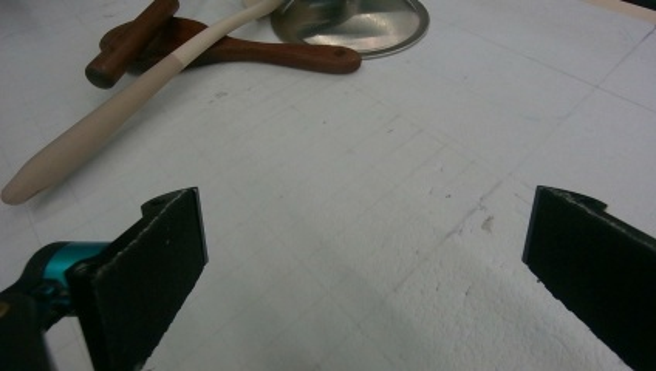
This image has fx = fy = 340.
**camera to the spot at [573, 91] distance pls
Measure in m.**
approx. 0.246 m

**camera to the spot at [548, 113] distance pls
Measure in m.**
approx. 0.231 m

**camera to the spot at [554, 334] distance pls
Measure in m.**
approx. 0.145 m

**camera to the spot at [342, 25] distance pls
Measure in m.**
approx. 0.297 m

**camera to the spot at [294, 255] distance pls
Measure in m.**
approx. 0.170 m

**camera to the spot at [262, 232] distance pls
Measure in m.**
approx. 0.179 m

